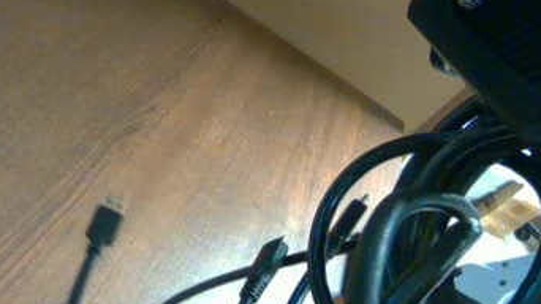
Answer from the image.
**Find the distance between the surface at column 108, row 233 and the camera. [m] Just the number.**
0.517

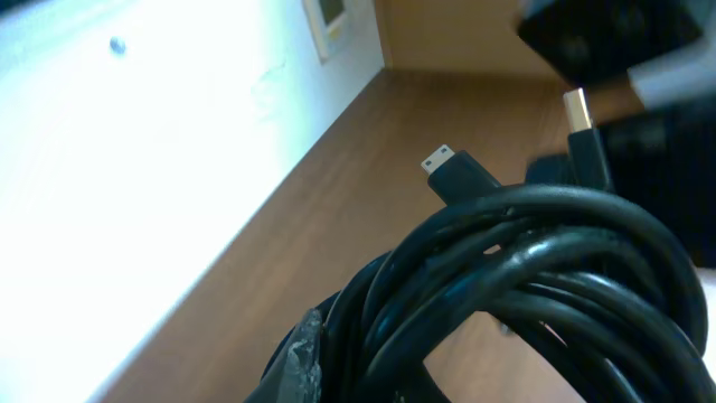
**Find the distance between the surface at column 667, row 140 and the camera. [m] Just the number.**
0.118

